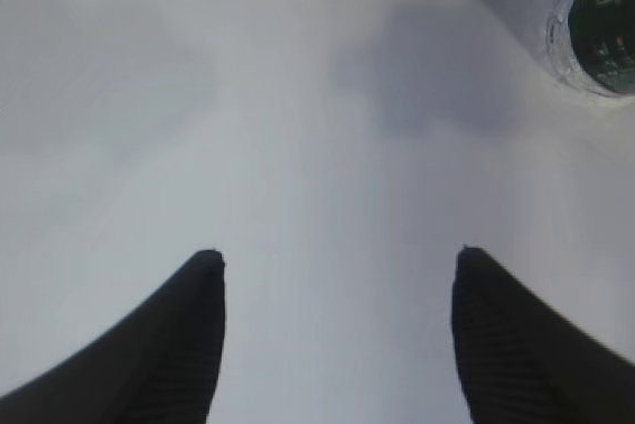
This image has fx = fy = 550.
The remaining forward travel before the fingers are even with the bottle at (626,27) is 10.8 cm.
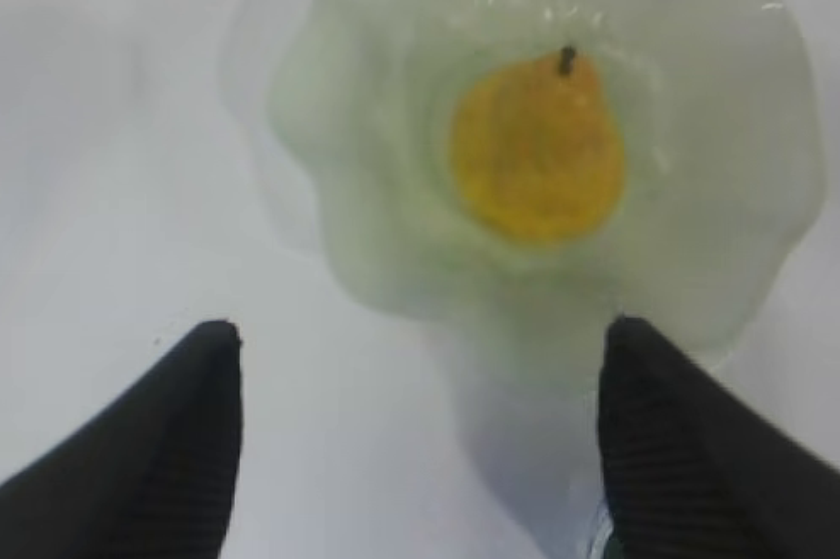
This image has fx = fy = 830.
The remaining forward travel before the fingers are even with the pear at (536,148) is 17.6 cm.
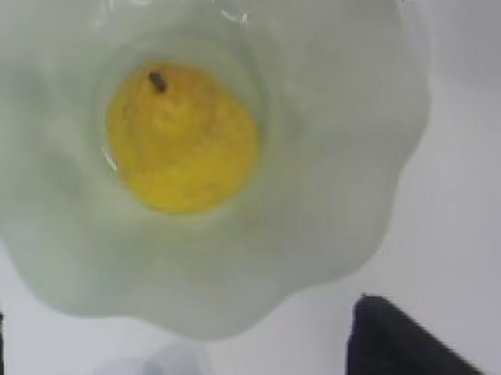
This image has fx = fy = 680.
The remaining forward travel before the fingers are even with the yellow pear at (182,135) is 19.1 cm.
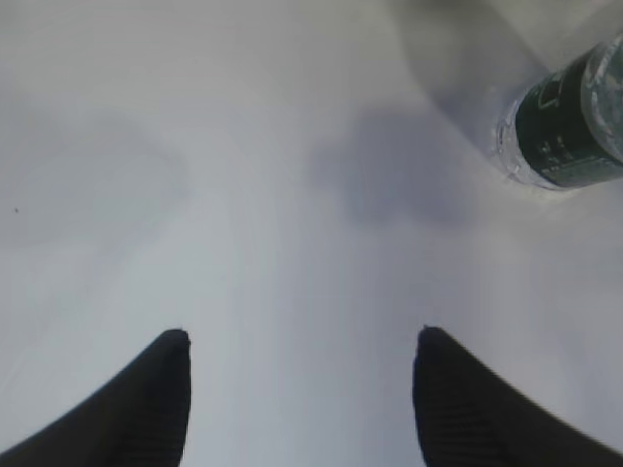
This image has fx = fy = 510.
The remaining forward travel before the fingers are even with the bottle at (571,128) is 11.5 cm.
